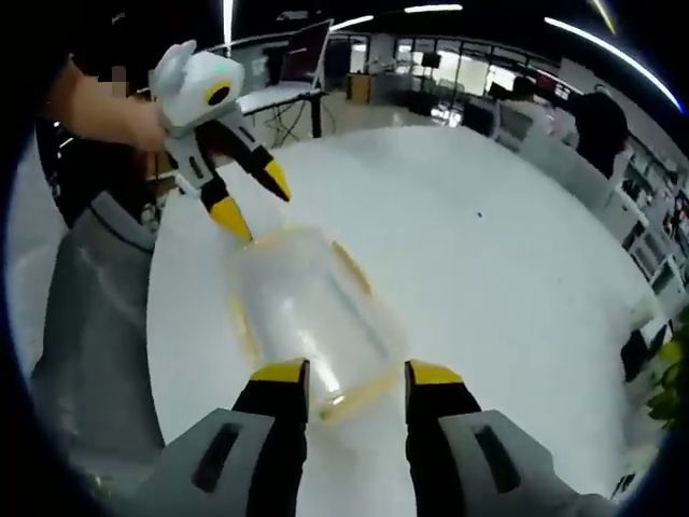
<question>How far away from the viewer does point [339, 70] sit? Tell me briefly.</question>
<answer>The camera is separated from point [339, 70] by 396.1 cm.</answer>
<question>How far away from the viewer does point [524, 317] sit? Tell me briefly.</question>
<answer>The camera is separated from point [524, 317] by 23.6 cm.</answer>
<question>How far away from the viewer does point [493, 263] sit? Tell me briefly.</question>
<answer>The camera is separated from point [493, 263] by 29.6 cm.</answer>
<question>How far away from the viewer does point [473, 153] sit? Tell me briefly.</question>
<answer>The camera is separated from point [473, 153] by 59.7 cm.</answer>
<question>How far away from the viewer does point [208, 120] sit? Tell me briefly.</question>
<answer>The camera is separated from point [208, 120] by 15.8 cm.</answer>
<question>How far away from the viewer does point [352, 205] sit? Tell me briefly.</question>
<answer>The camera is separated from point [352, 205] by 37.8 cm.</answer>
